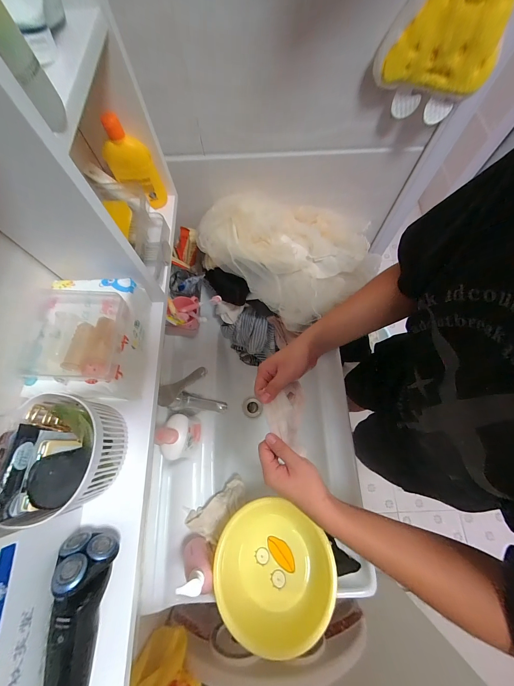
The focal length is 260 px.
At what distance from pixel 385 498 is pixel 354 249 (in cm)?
120.9

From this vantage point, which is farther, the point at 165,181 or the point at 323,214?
the point at 323,214

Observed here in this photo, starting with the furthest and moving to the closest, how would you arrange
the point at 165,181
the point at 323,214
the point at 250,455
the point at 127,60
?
the point at 250,455, the point at 323,214, the point at 165,181, the point at 127,60

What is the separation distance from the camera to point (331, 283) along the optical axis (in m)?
0.57

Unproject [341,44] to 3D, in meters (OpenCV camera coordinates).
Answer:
(0.119, -0.418, 0.363)

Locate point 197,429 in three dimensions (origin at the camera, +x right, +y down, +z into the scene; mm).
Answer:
(-149, 214, 643)

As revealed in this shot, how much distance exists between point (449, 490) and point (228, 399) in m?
0.56

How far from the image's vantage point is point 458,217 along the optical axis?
0.34m

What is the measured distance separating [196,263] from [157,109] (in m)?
0.32

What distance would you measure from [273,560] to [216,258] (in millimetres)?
669

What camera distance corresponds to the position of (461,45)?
1.097 ft

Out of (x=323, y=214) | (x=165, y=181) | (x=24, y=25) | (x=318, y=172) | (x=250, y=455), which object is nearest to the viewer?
(x=24, y=25)

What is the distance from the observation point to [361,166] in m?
0.53

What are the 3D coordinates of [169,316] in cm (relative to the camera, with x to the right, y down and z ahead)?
(-20.4, -6.2, 60.2)

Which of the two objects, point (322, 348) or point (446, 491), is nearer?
point (322, 348)

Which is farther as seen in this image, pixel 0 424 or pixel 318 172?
pixel 318 172

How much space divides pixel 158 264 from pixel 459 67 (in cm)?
50.7

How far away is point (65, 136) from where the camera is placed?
0.710ft

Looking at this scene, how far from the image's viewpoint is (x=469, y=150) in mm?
1132

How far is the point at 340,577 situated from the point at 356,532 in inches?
11.68

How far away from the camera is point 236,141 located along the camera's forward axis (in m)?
0.50

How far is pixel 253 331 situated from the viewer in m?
0.72

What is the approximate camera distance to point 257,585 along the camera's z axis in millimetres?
527
